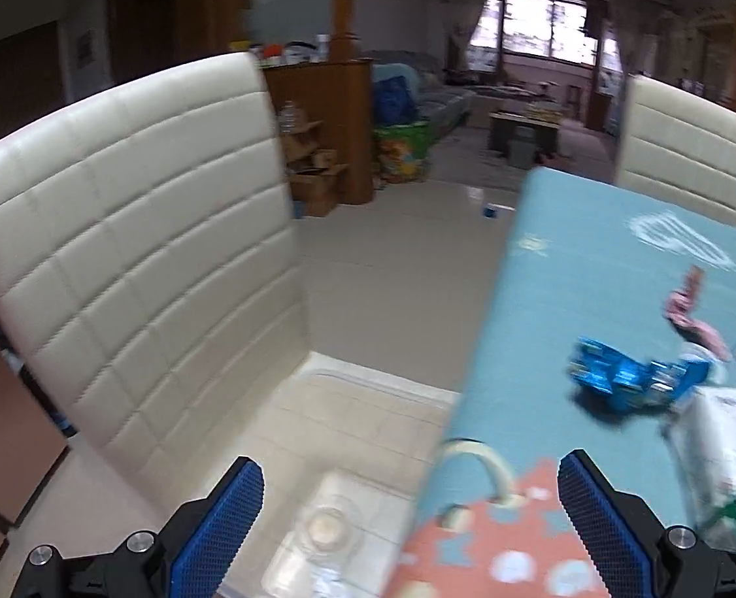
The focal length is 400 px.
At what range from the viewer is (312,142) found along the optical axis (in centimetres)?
215.8

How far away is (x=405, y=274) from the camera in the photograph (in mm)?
1720

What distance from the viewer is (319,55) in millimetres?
1982

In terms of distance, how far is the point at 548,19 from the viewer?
4175 millimetres

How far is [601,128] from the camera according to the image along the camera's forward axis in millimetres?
4485

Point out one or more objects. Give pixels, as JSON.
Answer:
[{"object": "clear plastic bin", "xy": [339, 400]}, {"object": "clear round lid", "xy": [327, 527]}]

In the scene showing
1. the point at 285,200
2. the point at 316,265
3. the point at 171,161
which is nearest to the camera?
the point at 171,161

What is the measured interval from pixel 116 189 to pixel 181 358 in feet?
0.69

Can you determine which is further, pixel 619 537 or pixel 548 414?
pixel 548 414

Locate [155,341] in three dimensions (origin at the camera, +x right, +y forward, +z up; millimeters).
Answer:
(-237, 401, -40)

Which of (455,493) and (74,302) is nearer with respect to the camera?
(455,493)

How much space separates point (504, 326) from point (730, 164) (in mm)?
660

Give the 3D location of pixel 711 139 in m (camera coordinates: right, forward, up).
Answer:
(0.603, 0.488, 0.321)

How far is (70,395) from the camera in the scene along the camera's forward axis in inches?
11.78

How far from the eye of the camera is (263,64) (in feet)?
6.97

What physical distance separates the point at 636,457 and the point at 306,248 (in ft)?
6.15

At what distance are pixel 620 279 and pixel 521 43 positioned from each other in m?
5.91

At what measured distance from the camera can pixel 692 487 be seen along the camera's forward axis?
5.87 inches
